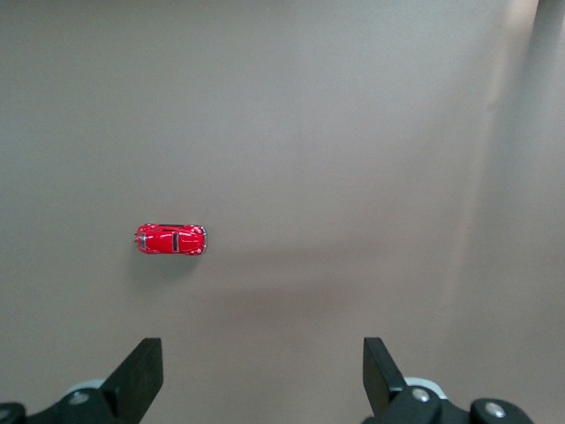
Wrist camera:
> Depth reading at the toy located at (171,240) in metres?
0.511 m
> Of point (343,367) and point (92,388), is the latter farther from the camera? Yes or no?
no
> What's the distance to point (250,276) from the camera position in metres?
0.563 m
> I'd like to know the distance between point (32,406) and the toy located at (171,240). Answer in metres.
0.393 m
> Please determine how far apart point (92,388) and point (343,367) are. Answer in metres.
0.542 m
